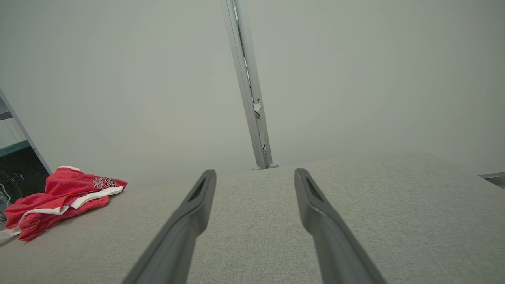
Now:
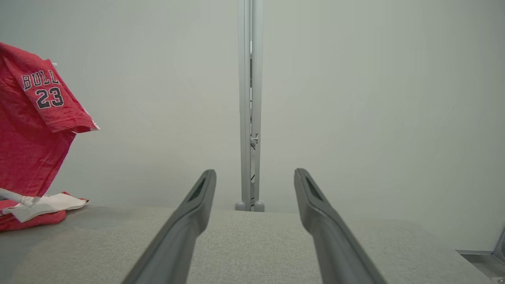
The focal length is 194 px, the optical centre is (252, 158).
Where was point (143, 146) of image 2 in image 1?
[158, 133]
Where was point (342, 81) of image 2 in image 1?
[333, 27]
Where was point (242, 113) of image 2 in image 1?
[240, 82]
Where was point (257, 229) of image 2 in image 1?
[272, 179]
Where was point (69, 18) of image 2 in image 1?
[61, 27]
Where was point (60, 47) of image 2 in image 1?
[60, 57]
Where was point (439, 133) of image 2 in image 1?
[441, 61]
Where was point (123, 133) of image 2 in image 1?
[137, 126]
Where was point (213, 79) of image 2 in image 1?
[207, 55]
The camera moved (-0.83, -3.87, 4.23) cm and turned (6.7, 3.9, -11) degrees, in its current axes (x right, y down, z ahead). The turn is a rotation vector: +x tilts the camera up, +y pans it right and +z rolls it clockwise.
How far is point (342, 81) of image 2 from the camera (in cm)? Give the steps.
Match in image 1: (333, 27)
Lens distortion: small
With the camera's turn undone = (333, 27) rotated by (-6.7, -3.9, 11) degrees = (333, 75)
Disparity in x = 333 − 342 = -9 px, too small to triangulate
Depth by eye ≈ 60.0 cm
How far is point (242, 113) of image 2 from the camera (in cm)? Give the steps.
Match in image 1: (240, 82)
Lens distortion: small
With the camera's turn undone = (240, 82) rotated by (-6.7, -3.9, 11) degrees = (240, 105)
Disparity in y = 105 − 113 = -8 px, too small to triangulate
Depth by eye ≈ 65.6 cm
